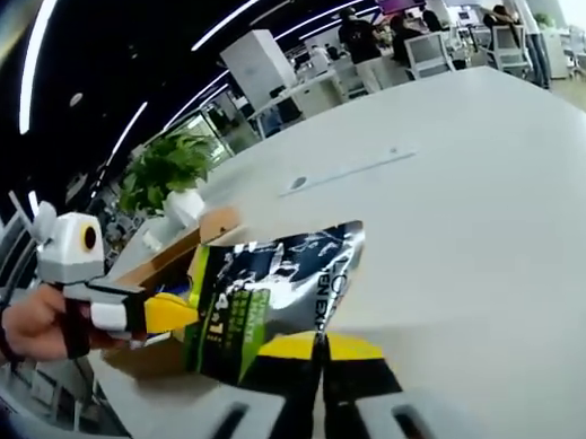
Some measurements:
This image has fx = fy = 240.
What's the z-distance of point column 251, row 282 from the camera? 16.1 cm
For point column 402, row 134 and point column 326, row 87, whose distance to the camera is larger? point column 326, row 87
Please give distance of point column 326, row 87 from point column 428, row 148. 299.2 cm
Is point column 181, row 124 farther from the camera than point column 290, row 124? yep
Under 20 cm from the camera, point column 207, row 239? nope
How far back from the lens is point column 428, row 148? 35.3 cm
